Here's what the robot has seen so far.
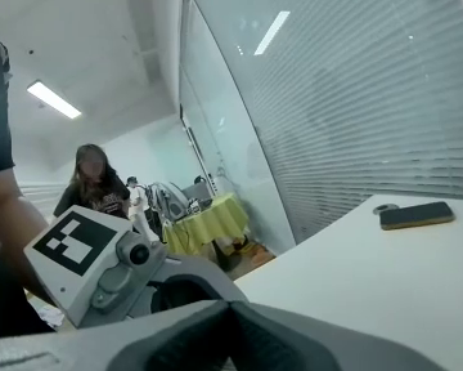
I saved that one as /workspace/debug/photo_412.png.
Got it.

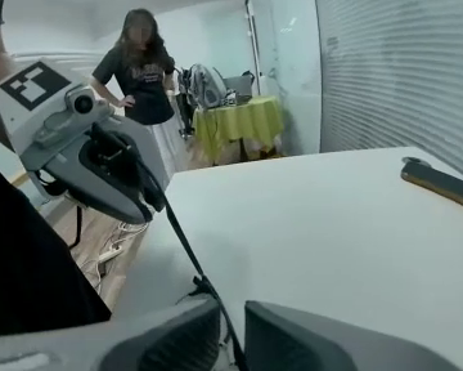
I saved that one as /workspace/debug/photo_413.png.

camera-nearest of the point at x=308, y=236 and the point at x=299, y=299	The point at x=299, y=299
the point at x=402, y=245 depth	171 mm
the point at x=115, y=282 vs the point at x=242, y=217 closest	The point at x=242, y=217
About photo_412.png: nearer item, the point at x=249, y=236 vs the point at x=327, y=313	The point at x=327, y=313
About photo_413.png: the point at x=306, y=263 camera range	181 mm
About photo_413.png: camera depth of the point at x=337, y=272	164 mm
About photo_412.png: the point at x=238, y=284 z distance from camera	387 mm
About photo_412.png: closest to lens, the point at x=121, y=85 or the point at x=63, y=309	The point at x=63, y=309
